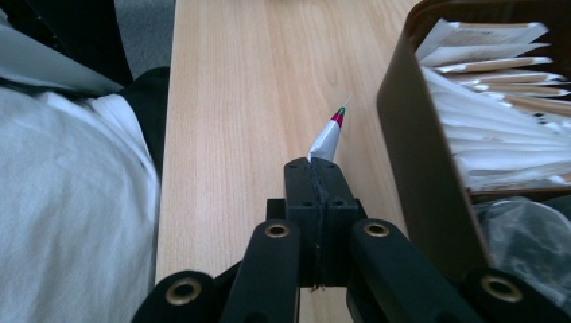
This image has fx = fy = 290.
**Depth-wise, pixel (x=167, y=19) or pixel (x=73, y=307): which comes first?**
pixel (x=73, y=307)

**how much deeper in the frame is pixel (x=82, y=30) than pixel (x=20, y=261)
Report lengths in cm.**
approximately 18.6 cm

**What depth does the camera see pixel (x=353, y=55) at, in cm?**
approximately 24.4 cm

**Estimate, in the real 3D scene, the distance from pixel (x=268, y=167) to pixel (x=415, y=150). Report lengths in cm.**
approximately 9.0 cm

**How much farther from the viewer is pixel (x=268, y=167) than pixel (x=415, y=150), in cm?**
approximately 3.8 cm

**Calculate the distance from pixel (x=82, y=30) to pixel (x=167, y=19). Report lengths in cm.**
approximately 106.0 cm

